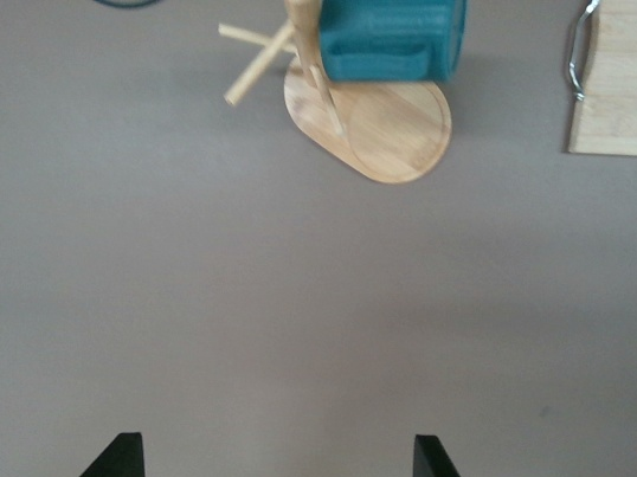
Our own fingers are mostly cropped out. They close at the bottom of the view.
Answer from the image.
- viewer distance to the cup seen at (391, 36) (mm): 344
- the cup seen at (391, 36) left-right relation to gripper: right
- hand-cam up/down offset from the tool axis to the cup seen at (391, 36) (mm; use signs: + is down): -237
